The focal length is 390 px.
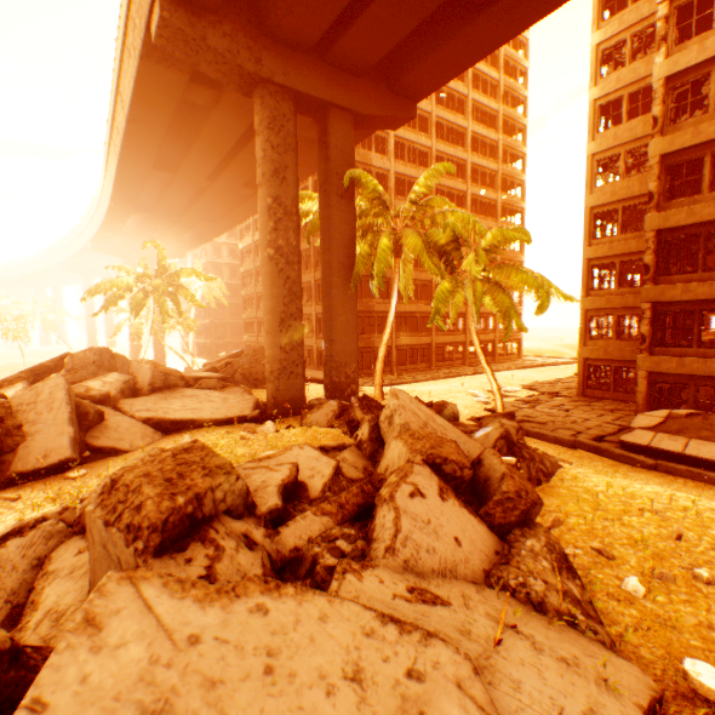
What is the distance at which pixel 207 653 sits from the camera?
236 centimetres

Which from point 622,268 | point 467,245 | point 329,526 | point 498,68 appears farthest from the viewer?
point 498,68

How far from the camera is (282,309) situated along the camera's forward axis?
16.4 metres

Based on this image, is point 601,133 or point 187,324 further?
point 187,324

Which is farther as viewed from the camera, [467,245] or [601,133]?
[601,133]

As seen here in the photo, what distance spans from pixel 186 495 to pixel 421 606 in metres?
2.71

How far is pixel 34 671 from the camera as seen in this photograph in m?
3.16

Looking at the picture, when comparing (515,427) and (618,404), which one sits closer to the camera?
(515,427)

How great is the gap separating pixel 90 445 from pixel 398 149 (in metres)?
35.6

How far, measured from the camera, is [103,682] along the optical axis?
2.06 metres

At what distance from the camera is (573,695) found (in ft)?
10.7

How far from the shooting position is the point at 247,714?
2112mm

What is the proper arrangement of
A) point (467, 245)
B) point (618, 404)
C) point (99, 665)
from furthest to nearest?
point (618, 404), point (467, 245), point (99, 665)

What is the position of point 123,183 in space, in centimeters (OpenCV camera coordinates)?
(-1772, -1310, 3007)

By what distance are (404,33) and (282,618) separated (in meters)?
18.8

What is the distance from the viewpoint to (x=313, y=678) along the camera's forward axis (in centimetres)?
240

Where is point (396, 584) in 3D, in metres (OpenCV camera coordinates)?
(0.44, 2.53, 4.24)

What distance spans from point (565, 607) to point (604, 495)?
523 cm

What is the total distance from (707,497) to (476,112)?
143ft

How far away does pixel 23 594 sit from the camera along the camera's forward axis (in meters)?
5.11

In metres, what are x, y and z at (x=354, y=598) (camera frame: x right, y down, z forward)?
(-0.03, 2.33, 3.69)

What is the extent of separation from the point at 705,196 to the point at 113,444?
76.6 feet

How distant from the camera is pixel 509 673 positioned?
3.28 m
